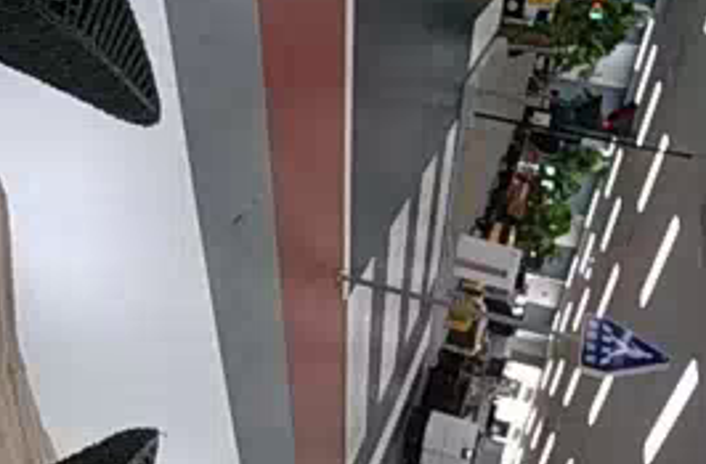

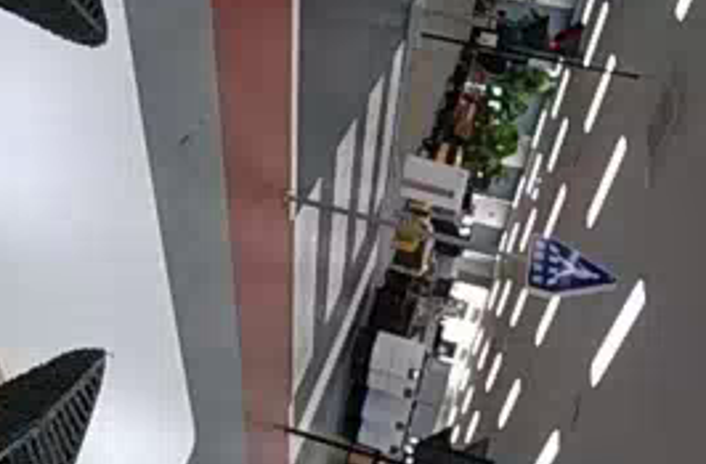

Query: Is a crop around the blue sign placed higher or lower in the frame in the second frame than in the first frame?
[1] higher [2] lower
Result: [1]
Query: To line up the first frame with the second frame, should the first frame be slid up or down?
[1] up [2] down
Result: [1]
